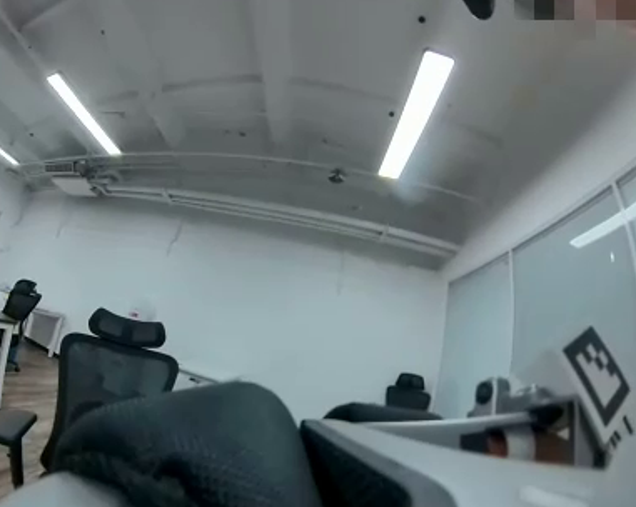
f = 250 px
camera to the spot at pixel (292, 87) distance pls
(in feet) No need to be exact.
Approximately 9 ft.
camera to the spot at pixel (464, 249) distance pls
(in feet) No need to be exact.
Approximately 10 ft.
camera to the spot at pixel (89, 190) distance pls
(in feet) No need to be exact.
Approximately 11 ft.
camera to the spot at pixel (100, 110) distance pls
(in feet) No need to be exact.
Approximately 9 ft.
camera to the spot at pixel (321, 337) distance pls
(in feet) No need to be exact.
Approximately 10 ft.
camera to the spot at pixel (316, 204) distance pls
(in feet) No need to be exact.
Approximately 12 ft.
